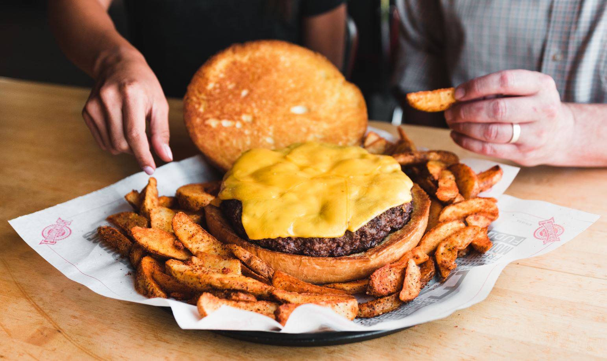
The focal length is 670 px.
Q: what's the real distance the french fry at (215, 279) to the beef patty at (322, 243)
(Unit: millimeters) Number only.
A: 108
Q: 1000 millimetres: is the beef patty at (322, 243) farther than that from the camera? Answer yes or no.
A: no
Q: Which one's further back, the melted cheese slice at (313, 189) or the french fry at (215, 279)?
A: melted cheese slice
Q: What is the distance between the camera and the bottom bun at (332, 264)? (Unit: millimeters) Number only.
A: 601
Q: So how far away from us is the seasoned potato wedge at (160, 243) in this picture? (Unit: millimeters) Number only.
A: 602
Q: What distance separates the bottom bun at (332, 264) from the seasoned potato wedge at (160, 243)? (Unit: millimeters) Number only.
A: 154
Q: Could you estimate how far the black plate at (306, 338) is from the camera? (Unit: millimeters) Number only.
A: 541
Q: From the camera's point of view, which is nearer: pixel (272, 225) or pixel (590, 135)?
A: pixel (272, 225)
